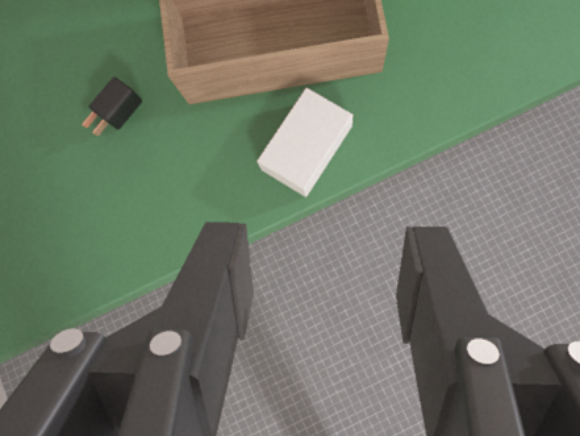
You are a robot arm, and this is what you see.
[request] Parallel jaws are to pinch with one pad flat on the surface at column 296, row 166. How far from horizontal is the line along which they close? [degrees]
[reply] Approx. 90°.
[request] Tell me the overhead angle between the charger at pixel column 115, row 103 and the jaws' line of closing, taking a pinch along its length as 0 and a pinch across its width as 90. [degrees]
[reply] Approx. 55°.
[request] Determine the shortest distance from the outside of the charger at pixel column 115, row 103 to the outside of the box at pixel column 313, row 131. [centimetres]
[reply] Approx. 13.3 cm.
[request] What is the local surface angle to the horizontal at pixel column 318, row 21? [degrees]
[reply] Approx. 0°.
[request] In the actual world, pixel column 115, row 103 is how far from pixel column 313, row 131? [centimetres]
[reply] Approx. 17.9 cm.
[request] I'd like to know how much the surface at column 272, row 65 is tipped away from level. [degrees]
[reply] Approx. 89°.
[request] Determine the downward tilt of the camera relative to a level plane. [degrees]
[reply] Approx. 78°.
